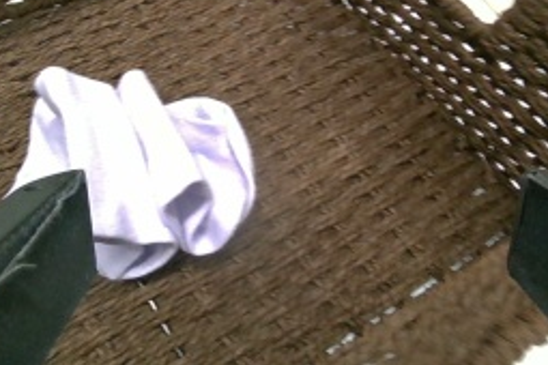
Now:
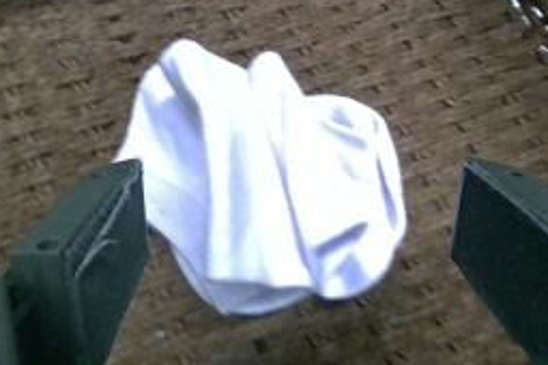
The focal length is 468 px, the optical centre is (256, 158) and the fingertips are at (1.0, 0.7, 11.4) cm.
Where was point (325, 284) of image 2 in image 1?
[192, 243]
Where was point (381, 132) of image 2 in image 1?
[230, 118]
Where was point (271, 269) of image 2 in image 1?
[137, 231]
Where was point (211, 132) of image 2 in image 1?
[71, 131]
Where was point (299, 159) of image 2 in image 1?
[156, 148]
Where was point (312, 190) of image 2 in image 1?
[162, 166]
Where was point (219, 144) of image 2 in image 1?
[78, 140]
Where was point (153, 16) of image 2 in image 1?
[46, 57]
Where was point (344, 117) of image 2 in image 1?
[204, 112]
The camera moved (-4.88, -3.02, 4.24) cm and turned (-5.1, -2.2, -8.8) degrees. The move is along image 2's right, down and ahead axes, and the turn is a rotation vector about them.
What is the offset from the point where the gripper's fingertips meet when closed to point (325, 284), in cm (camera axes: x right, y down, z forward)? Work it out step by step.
In image 1: (192, 243)
Lens distortion: small
Without the rotation = (192, 243) rotated by (5.1, 2.2, 8.8) degrees = (202, 191)
Disparity in x = 202 - 325 = -123 px
Pixels from centre = 202 - 256 = -54 px
Depth = (focal length * move right - pixels from centre * move ahead) / disparity = (468 * (-4.88) - (-54) * 4.24) / (-123) = (-2283.84 - (-228.96)) / (-123) = -2054.88 / (-123) = 16.7 cm
Right of the camera = (x - centre x) * depth / focal length = (325 - 256) * 16.7 / 468 = 2.5 cm
Down from the camera = (y - centre y) * depth / focal length = (284 - 158) * 16.7 / 468 = 4.5 cm
Offset = (right, down, depth) - fingertips = (2.5, 4.5, 16.7) - (1.0, 0.7, 11.4) = (1.5, 3.8, 5.3) cm
Would the fingertips close on that exact spot? no
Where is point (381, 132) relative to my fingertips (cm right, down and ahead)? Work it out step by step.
In image 1: (230, 118)
Lens distortion: small
Without the rotation = (230, 118) rotated by (5.1, 2.2, 8.8) degrees = (257, 74)
Disparity in x = 257 - 381 = -124 px
Pixels from centre = 257 - 256 = 1 px
Depth = (focal length * move right - pixels from centre * move ahead) / disparity = (468 * (-4.88) - 1 * 4.24) / (-124) = (-2283.84 - 4.24) / (-124) = -2288.08 / (-124) = 18.5 cm
Right of the camera = (x - centre x) * depth / focal length = (381 - 256) * 18.5 / 468 = 4.9 cm
Down from the camera = (y - centre y) * depth / focal length = (132 - 158) * 18.5 / 468 = -1.0 cm
Offset = (right, down, depth) - fingertips = (4.9, -1.0, 18.5) - (1.0, 0.7, 11.4) = (3.9, -1.7, 7.1) cm
Would the fingertips close on that exact spot? no
